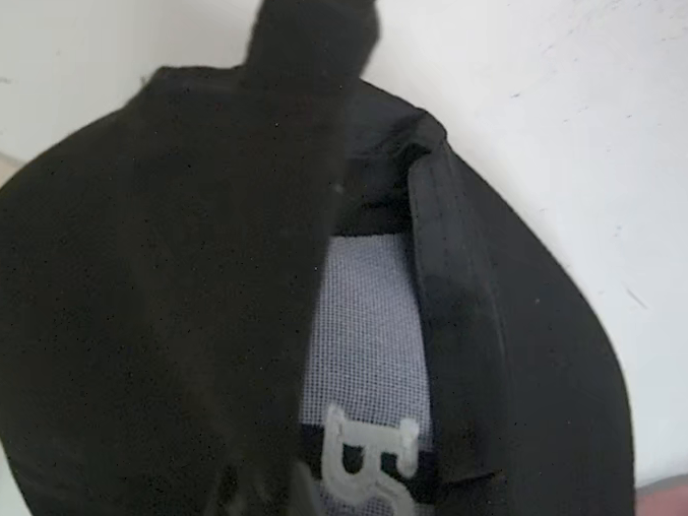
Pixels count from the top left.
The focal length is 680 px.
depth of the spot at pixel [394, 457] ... 9.5 in
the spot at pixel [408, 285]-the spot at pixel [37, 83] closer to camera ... the spot at pixel [408, 285]
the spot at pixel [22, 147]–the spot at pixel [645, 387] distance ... 11.5 in
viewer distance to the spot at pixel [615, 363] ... 11.4 in
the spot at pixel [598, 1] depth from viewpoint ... 13.0 in
